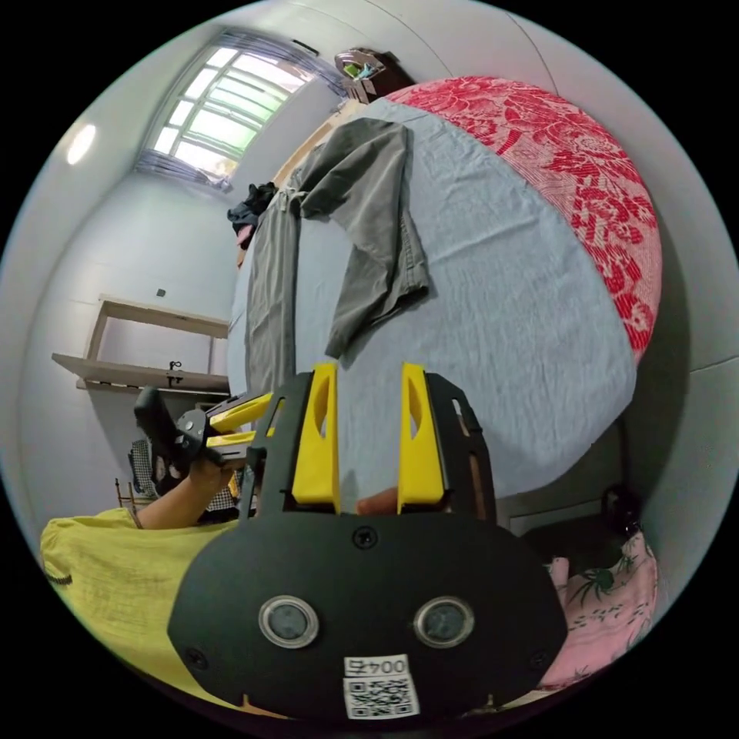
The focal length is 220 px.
Query: Camera distance of the spot at [507, 392]? In cm, please.
Result: 25 centimetres
Query: what is the distance from camera to the spot at [336, 212] minus the distance to the spot at [426, 224]
In cm, please.
Result: 20 centimetres
Query: Estimate how far from the lens the spot at [496, 355] is. In cm, please.
Result: 27 centimetres
Query: Say the depth of the spot at [520, 435]. In cm, please.
Result: 24 centimetres
Query: Say the depth of the spot at [491, 347]. In cm, please.
Result: 27 centimetres
